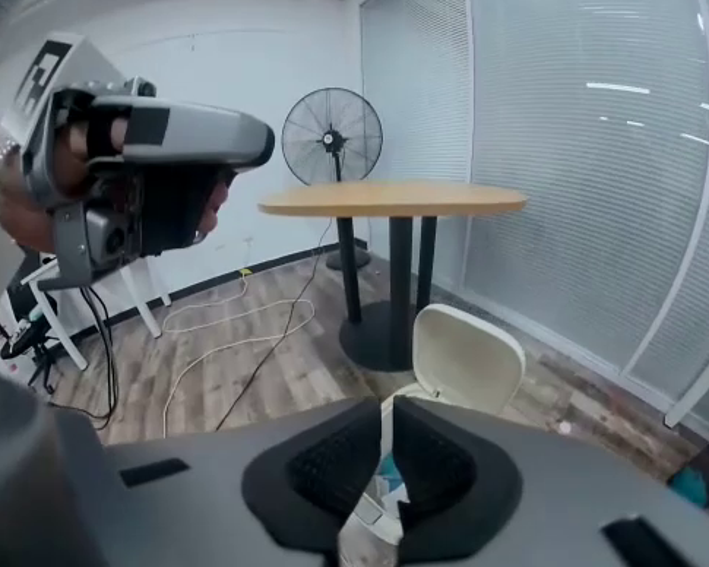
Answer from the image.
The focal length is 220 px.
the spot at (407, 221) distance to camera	64cm
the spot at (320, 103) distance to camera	139cm
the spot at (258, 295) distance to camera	157cm
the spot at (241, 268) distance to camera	185cm
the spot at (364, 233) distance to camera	212cm
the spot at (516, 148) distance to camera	77cm
